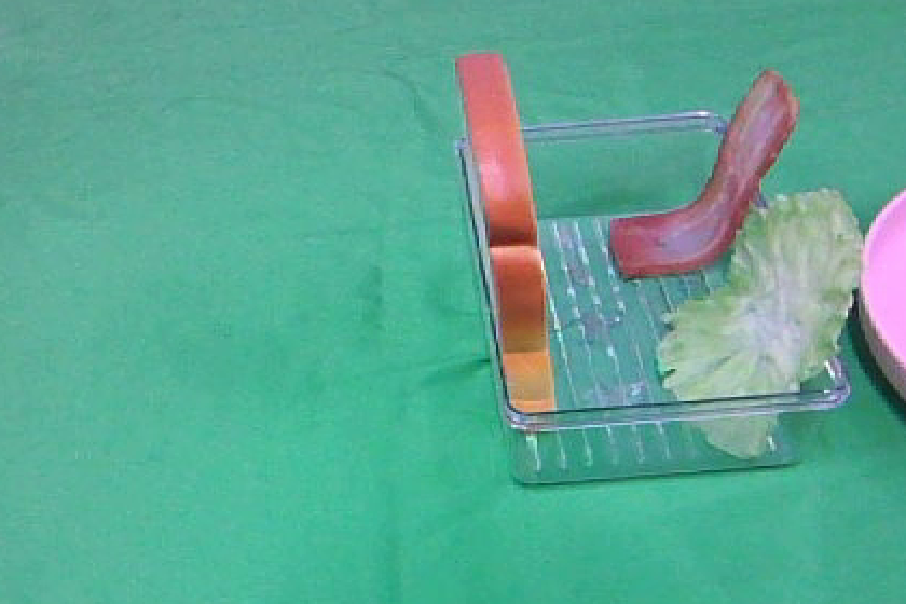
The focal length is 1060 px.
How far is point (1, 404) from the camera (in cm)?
48.7
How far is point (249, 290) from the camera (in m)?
0.53
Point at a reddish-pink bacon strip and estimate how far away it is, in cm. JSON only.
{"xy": [674, 240], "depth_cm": 53.6}
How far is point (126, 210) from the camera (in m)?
0.58
